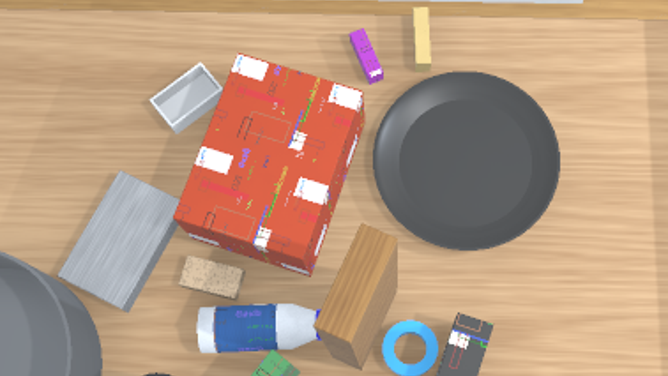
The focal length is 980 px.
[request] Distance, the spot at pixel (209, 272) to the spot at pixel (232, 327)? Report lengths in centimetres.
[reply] 6.9 centimetres
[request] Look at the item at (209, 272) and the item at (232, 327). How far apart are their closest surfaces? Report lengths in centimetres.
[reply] 0.8 centimetres
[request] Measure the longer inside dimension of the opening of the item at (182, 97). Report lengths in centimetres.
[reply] 6.0 centimetres
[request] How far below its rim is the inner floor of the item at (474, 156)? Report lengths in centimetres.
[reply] 1.2 centimetres
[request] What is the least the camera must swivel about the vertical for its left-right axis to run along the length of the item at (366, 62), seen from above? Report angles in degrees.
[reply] 68 deg
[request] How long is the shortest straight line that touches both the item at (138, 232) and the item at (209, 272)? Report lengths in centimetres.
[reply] 2.8 centimetres
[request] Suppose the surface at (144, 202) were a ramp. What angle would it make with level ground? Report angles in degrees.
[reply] 0 deg
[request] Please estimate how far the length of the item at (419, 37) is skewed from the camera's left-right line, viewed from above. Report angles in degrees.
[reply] 88 deg
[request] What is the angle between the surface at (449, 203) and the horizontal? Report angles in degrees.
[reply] 0 deg
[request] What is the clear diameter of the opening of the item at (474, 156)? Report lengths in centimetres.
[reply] 18.5 centimetres
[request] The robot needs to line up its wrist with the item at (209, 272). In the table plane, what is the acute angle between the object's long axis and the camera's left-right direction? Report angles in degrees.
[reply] 15 deg
